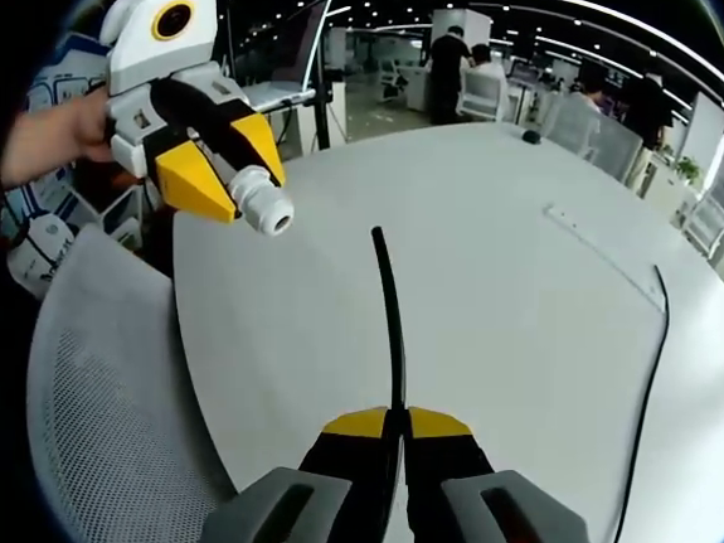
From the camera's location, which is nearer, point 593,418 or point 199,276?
point 593,418

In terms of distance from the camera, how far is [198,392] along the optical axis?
20.9 centimetres

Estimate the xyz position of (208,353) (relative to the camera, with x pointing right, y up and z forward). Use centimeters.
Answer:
(-16.5, -8.4, 23.9)

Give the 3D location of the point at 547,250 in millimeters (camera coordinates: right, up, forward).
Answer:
(269, 34, 322)

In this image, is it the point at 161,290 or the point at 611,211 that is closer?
the point at 161,290

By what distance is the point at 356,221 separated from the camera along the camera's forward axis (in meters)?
0.373

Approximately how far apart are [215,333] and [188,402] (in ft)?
0.278

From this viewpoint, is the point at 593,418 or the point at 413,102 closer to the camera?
the point at 593,418

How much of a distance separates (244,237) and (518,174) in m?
0.558

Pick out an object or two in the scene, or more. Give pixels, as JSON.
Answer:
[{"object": "thin black cable", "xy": [388, 313]}, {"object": "small grey-white cable gland", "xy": [261, 204]}, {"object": "mesh office chair", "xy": [115, 393]}]

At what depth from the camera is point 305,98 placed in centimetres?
45.7

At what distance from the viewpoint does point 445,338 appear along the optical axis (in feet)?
0.793

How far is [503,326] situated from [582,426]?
141 mm

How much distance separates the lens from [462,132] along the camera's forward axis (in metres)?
0.685

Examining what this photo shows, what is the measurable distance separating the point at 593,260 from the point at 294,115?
1.981 metres

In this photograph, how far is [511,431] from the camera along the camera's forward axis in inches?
6.70

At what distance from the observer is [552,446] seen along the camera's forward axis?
151 mm

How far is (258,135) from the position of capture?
4.57 inches
